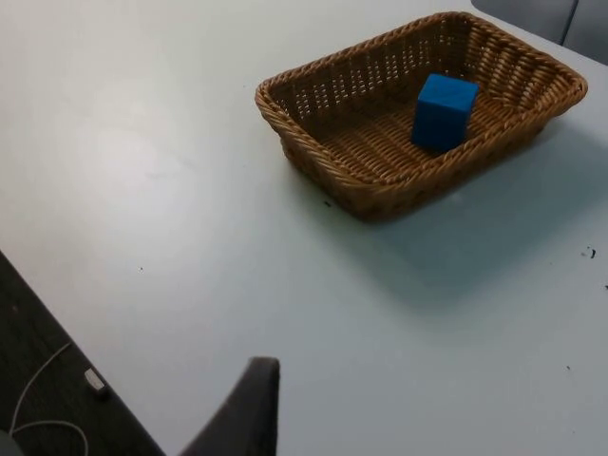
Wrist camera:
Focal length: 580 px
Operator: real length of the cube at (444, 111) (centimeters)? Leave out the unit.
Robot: 6.9
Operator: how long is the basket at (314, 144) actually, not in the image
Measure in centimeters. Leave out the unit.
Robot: 27.8
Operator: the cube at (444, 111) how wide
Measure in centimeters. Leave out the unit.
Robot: 4.8
